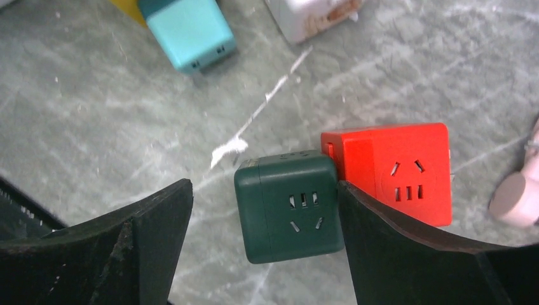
### Suppose the image is rotated 180 degrees. Which of the red cube plug at [389, 158] or the pink round socket at [513, 208] would end up nearer the bottom edge?
the red cube plug

### If the red cube plug at [389, 158] were reflected across the gripper in the camera view, which side of the gripper would it end up on, left or right?
left

### Suppose a robot must pull the red cube plug at [389, 158], not push it, so it lines up with the image centre. Which side of the red cube plug at [389, 158] should the gripper hold, right or left?
left

### Suppose a detector swapped the horizontal pixel positions of the white cube at [304, 17] and the pink round socket at [513, 208], with x growing rightward. Would the x-value it gives the white cube at [304, 17] be too small or too large?
too large

### Which direction, left or right, must x grow across the image so that the pink round socket at [513, 208] gets a smaller x than the white cube at [304, 17]?
left

